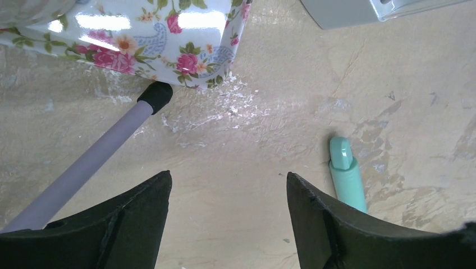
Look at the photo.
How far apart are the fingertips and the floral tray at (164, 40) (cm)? about 11.8 centimetres
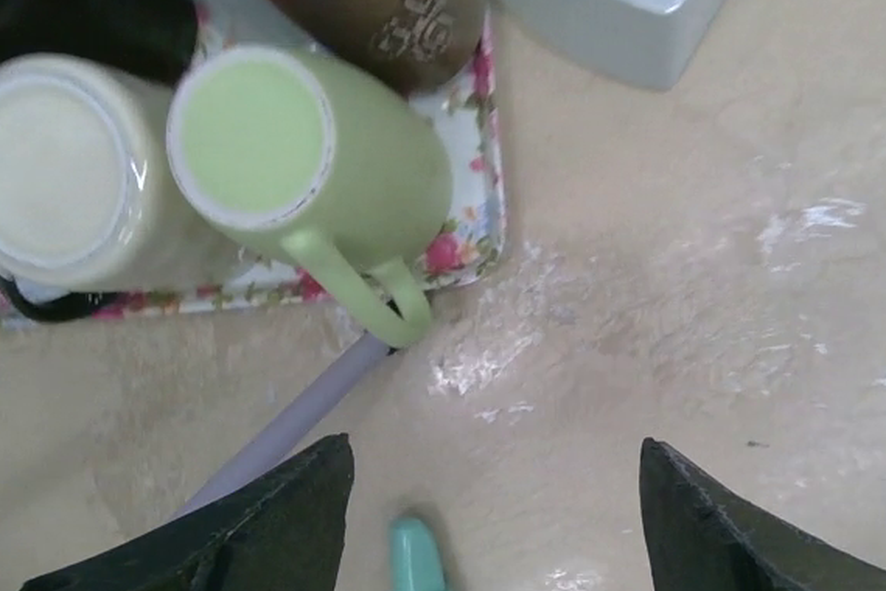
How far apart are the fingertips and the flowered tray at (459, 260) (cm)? about 17.0 centimetres
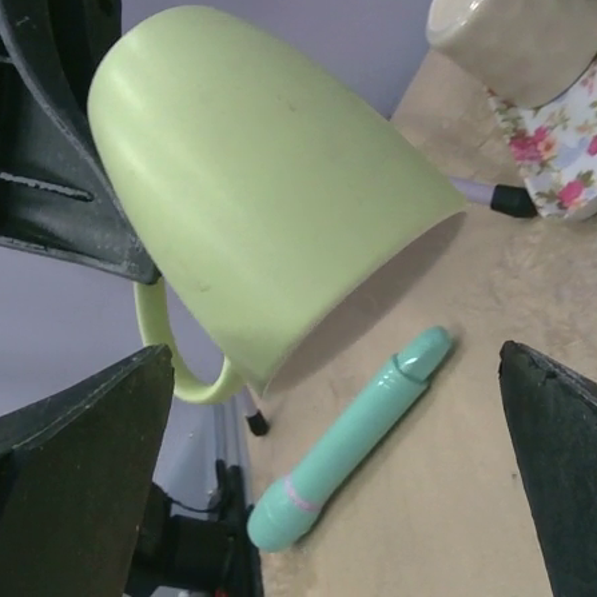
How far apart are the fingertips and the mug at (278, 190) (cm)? about 5.1 centimetres
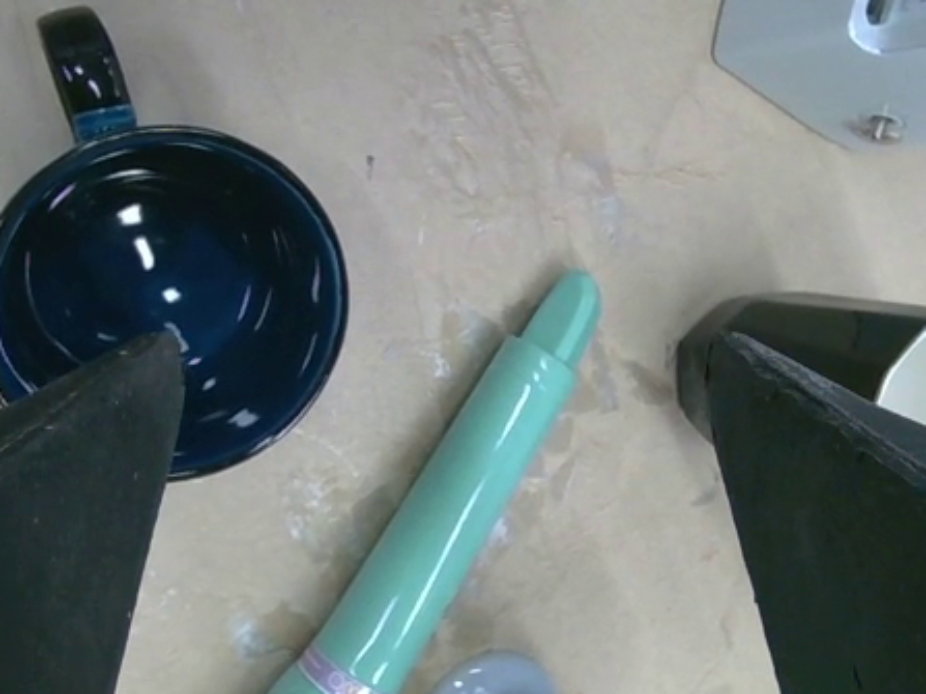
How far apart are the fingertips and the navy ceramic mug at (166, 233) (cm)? about 17.0 centimetres
